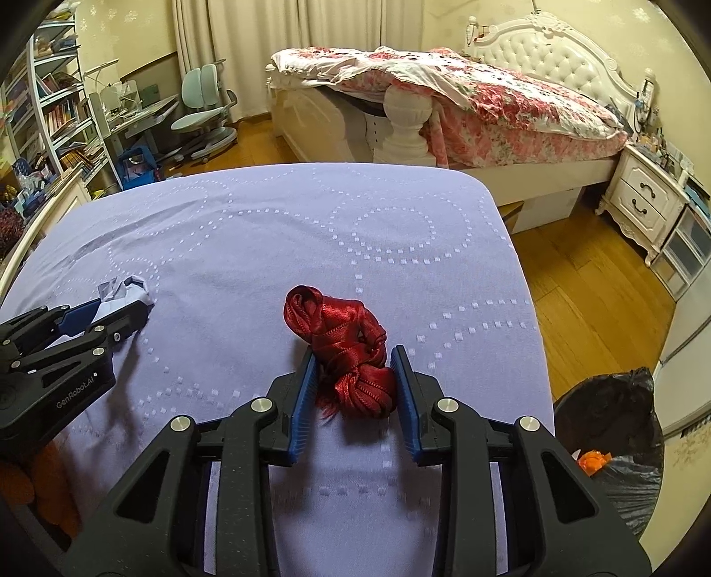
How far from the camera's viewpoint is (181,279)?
170 millimetres

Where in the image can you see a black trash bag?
(622, 408)

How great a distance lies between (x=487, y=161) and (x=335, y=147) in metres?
0.479

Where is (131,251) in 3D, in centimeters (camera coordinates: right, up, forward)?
(-21.8, 3.4, 19.7)

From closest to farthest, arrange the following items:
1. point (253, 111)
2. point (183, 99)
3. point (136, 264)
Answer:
1. point (136, 264)
2. point (183, 99)
3. point (253, 111)

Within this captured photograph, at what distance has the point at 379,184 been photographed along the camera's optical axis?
23.0 centimetres

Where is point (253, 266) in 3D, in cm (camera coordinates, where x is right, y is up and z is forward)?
(-6.9, 1.4, 17.4)

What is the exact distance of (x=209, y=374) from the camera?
0.411 feet

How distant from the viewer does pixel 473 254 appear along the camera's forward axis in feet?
0.556

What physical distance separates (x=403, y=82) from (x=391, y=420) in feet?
1.594

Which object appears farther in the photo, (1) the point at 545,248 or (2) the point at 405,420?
(1) the point at 545,248

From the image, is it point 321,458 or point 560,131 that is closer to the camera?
point 321,458

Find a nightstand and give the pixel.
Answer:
(644, 199)

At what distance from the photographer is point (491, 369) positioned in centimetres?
12.0

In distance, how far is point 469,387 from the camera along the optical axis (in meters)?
0.116

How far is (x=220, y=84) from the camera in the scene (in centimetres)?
158.6

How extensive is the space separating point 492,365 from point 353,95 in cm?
64.6

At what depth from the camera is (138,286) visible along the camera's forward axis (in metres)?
0.149

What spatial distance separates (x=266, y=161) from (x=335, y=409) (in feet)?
6.127
